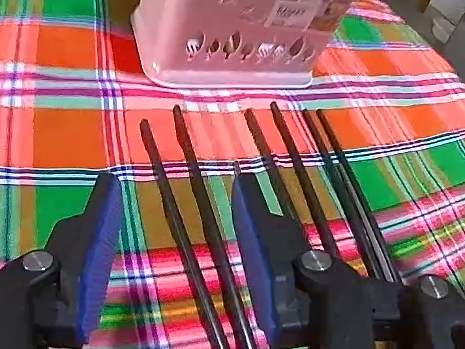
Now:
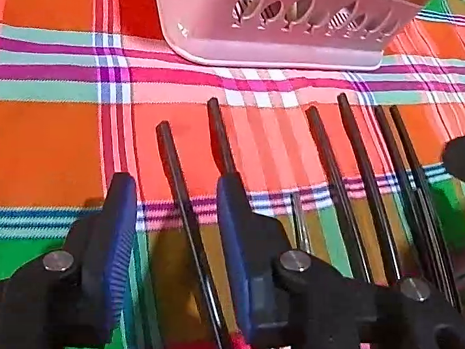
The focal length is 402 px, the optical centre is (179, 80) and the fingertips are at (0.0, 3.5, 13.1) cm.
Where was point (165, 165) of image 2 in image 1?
[145, 145]
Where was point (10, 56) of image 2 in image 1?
[43, 83]
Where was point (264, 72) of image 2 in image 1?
[214, 91]
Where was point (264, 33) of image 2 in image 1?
[211, 64]
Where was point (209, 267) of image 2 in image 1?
[182, 220]
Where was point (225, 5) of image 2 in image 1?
[180, 47]
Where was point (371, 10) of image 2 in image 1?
[288, 40]
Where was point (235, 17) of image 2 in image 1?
[188, 54]
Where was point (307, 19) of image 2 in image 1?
[240, 52]
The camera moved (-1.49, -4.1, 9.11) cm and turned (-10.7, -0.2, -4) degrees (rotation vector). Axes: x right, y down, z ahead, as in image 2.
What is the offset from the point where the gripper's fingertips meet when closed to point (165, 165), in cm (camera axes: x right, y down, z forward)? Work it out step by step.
Same point in image 1: (145, 145)
Lens distortion: small
With the camera's turn undone = (145, 145) rotated by (10.7, 0.2, 4) degrees = (145, 67)
Shift in y = 67 - 165 = -98 px
Pixels from centre = 67 - 80 = -13 px
Depth = (focal length · move down - pixels from centre · move ahead) / shift = (402 · (-4.1) - (-13) · 9.11) / (-98) = (-1648.2 - (-118.43)) / (-98) = -1529.77 / (-98) = 15.6 cm
Right of the camera = (x - centre x) · depth / focal length = (165 - 179) · 15.6 / 402 = -0.5 cm
Down from the camera = (y - centre y) · depth / focal length = (165 - 80) · 15.6 / 402 = 3.3 cm
Offset = (right, down, depth) - fingertips = (-0.5, 3.3, 15.6) - (0.0, 3.5, 13.1) = (-0.5, -0.2, 2.5) cm
Between the fingers? no
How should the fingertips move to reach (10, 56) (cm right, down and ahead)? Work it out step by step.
Same point in image 1: (43, 83)
Lens distortion: noticeable, but triangulation still works here
With the camera's turn undone = (43, 83) rotated by (10.7, 0.2, 4) degrees = (45, -2)
Shift in y = -2 - 56 = -58 px
Pixels from centre = -2 - 80 = -82 px
Depth = (focal length · move down - pixels from centre · move ahead) / shift = (402 · (-4.1) - (-82) · 9.11) / (-58) = (-1648.2 - (-747.02)) / (-58) = -901.18 / (-58) = 15.5 cm
Right of the camera ≈ -7.0 cm
Down from the camera ≈ -1.0 cm
Offset = (right, down, depth) - fingertips = (-7.0, -1.0, 15.5) - (0.0, 3.5, 13.1) = (-7.0, -4.5, 2.4) cm
Between the fingers? no
